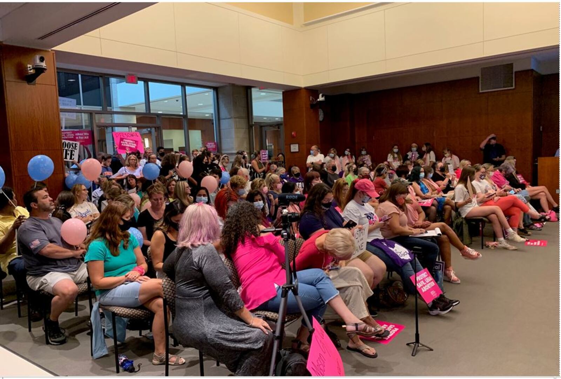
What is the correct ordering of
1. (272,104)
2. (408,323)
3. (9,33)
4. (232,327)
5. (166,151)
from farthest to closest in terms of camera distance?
(272,104), (166,151), (9,33), (408,323), (232,327)

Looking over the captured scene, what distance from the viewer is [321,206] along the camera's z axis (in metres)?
3.65

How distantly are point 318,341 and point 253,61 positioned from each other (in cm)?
869

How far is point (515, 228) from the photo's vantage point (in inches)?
255

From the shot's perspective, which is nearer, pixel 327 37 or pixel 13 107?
pixel 13 107

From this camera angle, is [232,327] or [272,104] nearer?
[232,327]

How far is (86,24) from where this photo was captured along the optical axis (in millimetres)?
4895

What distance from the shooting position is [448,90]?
39.5 feet

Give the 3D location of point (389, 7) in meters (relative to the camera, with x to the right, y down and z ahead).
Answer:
(2.61, -4.34, 9.78)

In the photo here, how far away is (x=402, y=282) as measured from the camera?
390cm

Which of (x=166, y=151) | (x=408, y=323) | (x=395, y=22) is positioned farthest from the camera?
(x=166, y=151)

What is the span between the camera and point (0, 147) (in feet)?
18.6

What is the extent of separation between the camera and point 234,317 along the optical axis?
7.80ft

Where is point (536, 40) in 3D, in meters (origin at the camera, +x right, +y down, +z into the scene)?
(5.15, -3.00, 8.21)

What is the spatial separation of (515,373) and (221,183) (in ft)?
17.4

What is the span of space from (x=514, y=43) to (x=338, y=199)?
653cm

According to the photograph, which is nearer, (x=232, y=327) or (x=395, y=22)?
(x=232, y=327)

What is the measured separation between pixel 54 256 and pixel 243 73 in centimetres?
718

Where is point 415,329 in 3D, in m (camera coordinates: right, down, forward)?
(1.13, 1.17, 3.43)

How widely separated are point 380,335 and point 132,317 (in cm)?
187

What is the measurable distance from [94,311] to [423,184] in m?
5.75

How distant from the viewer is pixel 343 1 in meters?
9.84

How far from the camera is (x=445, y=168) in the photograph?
32.8 ft
